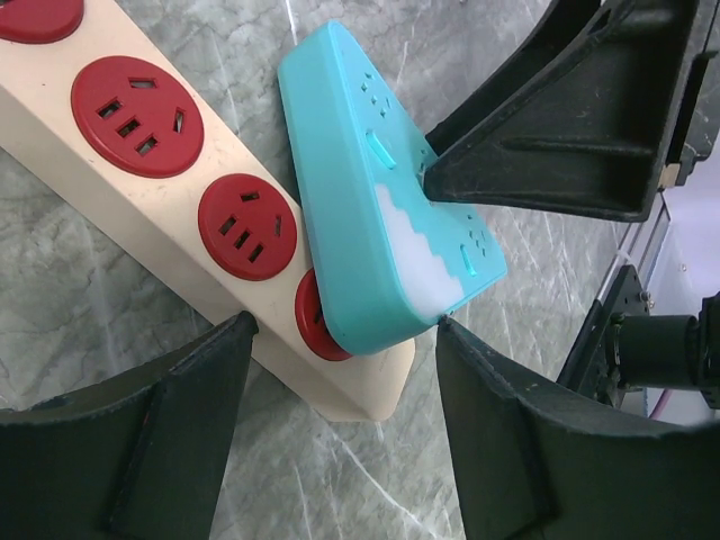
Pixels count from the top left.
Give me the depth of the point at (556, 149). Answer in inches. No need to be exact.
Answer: 6 inches
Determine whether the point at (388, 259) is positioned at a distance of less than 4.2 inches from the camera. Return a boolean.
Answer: false
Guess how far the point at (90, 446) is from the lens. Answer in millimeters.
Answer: 62 millimeters
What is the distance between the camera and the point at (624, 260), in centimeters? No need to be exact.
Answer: 46 centimeters
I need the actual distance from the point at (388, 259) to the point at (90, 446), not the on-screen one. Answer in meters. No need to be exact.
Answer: 0.09 meters
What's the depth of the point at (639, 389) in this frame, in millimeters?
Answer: 409 millimeters
